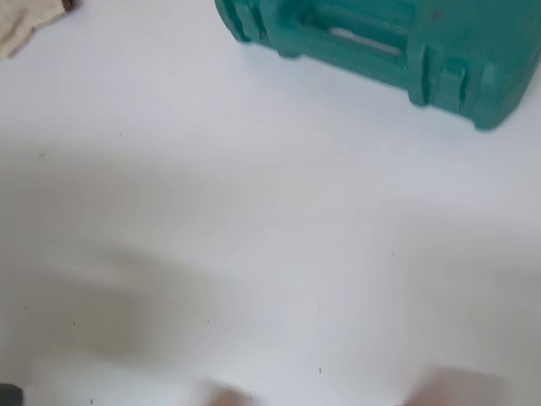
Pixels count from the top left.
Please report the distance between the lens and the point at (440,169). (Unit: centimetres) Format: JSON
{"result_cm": 25.7}
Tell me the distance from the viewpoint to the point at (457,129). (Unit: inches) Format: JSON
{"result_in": 10.5}
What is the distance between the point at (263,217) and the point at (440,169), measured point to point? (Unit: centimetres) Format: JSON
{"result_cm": 12.4}
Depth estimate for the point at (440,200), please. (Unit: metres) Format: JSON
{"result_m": 0.246}
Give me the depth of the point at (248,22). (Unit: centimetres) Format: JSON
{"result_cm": 33.6}
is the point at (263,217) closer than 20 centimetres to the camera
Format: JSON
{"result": false}
